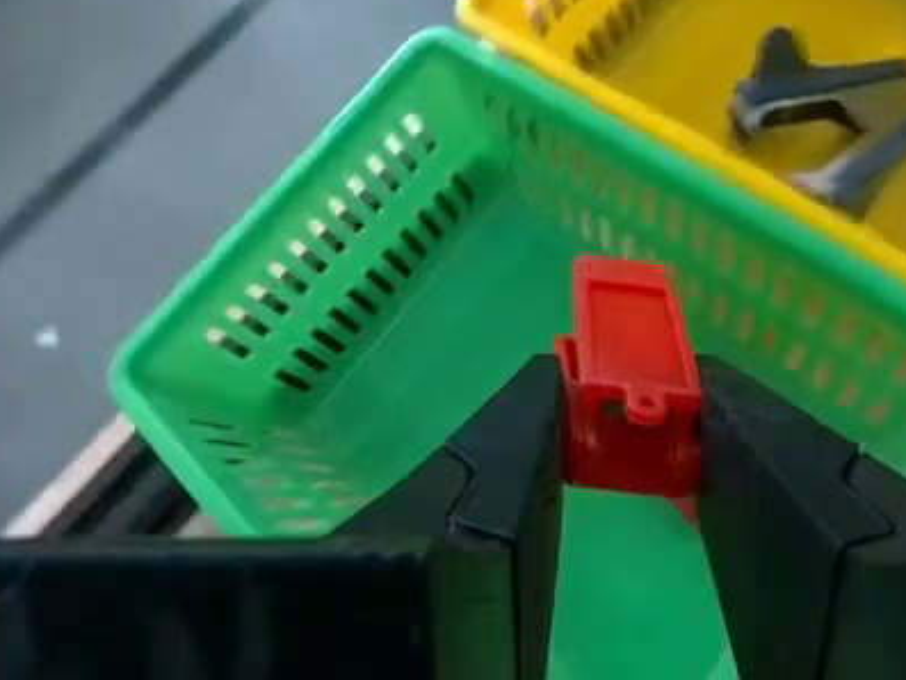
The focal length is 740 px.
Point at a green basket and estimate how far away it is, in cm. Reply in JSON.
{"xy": [350, 293], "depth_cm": 20.2}
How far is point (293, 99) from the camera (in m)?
1.458
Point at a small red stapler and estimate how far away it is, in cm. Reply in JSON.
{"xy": [626, 373], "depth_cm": 9.8}
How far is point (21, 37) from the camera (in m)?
1.759
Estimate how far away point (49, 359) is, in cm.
133.2
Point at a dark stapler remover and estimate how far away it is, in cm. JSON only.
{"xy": [836, 106], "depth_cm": 18.9}
